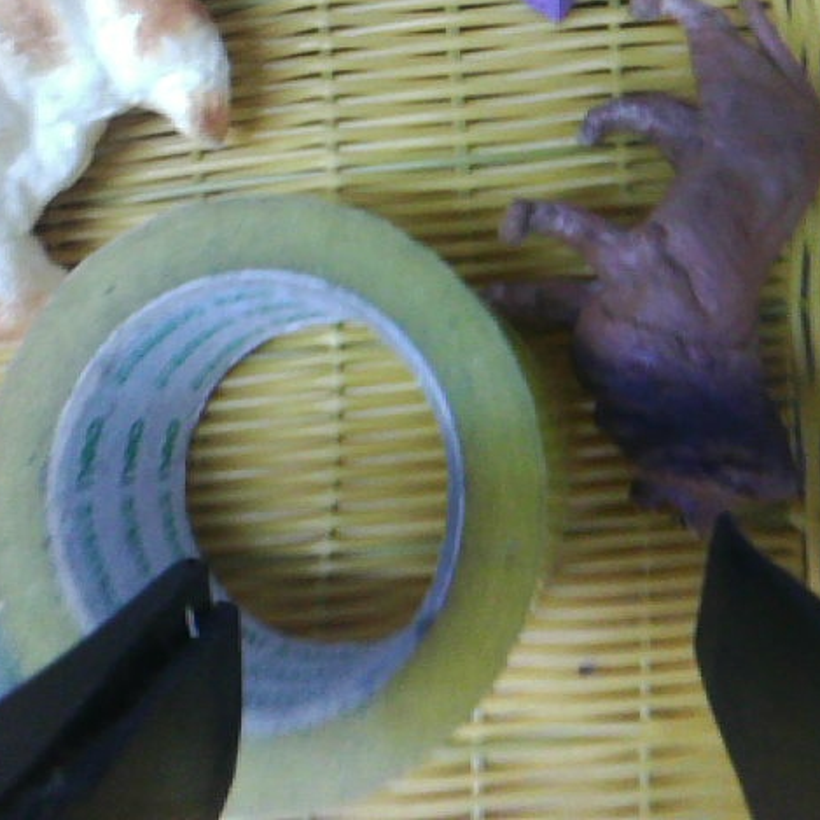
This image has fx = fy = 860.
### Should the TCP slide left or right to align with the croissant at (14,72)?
Left.

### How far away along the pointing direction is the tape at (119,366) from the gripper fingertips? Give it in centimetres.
6.1 cm.

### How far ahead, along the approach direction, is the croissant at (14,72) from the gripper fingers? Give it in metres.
0.091 m.

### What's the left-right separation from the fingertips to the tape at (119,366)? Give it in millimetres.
67 mm left.

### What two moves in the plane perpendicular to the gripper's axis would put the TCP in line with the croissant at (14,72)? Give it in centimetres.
9.3 cm left; 6.7 cm up.

